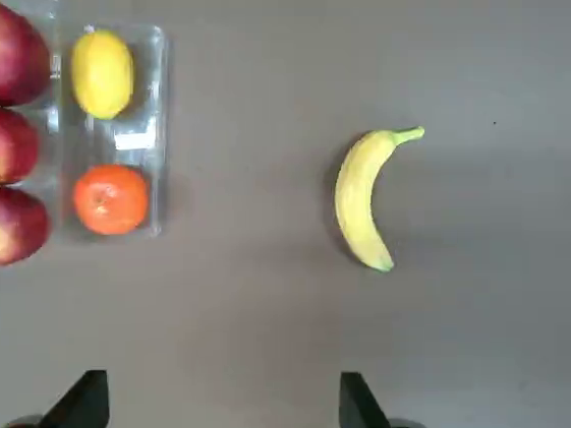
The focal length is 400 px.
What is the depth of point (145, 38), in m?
0.429
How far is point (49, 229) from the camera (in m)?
0.397
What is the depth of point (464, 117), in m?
0.452
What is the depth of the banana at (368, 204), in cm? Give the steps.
Physical size ~ 14.8 cm
Opposite edges: (356, 257), (386, 130)
Size in the image = sqrt((386 - 356)**2 + (257 - 130)**2) = 130 px
Distance = focal length * physical size / size in the image = 400 * 14.8 / 130 = 45.5 cm
